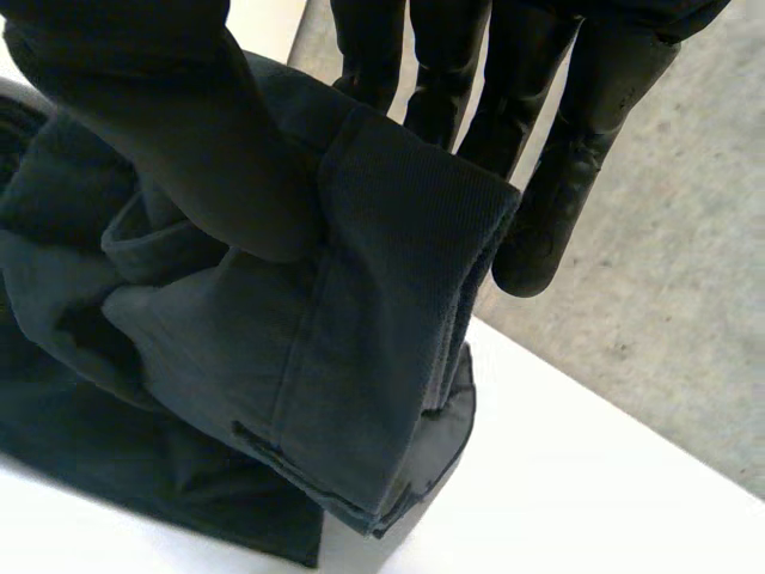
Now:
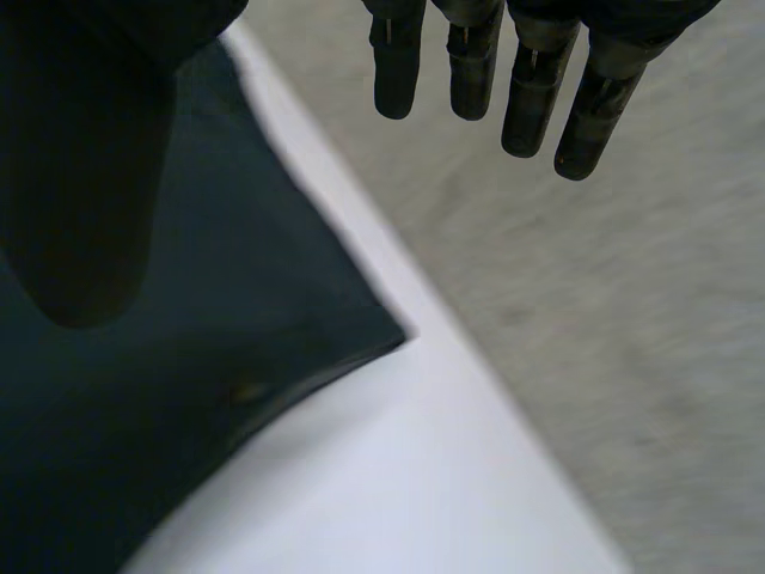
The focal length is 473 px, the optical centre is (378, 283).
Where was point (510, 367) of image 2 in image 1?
[639, 398]
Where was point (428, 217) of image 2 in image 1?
[506, 293]
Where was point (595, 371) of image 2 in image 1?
[721, 373]
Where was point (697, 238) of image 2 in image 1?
[755, 225]
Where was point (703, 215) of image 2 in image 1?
[750, 205]
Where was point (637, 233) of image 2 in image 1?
[699, 241]
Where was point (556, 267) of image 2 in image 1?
[639, 294]
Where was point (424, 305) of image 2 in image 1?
[537, 370]
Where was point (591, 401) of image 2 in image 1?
[731, 402]
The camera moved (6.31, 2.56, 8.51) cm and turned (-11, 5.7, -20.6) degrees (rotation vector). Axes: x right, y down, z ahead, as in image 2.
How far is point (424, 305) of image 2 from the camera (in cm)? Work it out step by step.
Same point in image 1: (537, 370)
Lens distortion: small
Corrected for the turn = (537, 370) rotated by (11, -5.7, 20.6) degrees = (461, 319)
Shift in x = 461 - 424 = 37 px
Pixels from centre = 461 - 378 = 83 px
Depth = (focal length × move right - pixels from centre × move ahead) / shift = (473 × 6.31 - 83 × 8.51) / 37 = (2984.63 - 706.33) / 37 = 2278.3 / 37 = 61.6 cm
